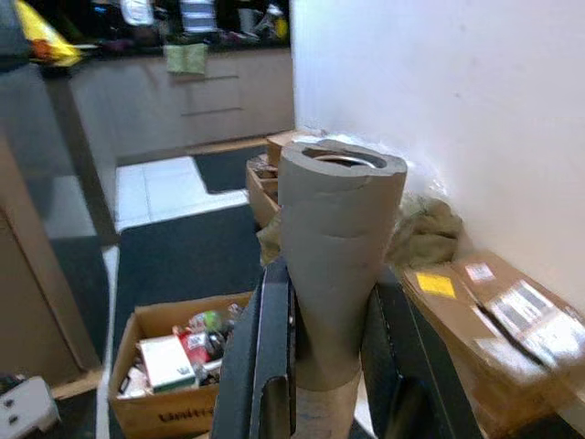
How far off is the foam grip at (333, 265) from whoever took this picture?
7.4 centimetres
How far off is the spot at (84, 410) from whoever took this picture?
104.3 centimetres
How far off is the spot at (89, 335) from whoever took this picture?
107.9 centimetres
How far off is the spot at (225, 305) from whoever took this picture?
114.5 centimetres
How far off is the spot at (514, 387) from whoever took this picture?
74.3 centimetres
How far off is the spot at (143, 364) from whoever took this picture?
101.7 centimetres
